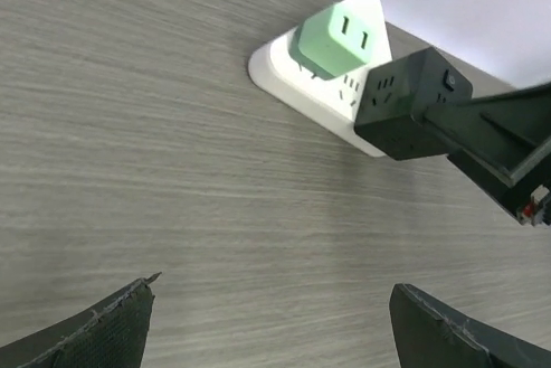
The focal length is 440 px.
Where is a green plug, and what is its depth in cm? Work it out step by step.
Pixel: (334, 41)
Opposite edges: (306, 21), (362, 65)
Size in the image = √((362 - 306)² + (65 - 21)²) = 71 px
Real size ≈ 4.8 cm
Distance = focal length · real size / size in the image = 440 · 4.8 / 71 = 29.7 cm
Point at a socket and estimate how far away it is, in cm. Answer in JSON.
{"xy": [330, 103], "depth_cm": 33.2}
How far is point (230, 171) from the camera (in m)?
0.30
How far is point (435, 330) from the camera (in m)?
0.11
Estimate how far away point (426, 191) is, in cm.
44.0
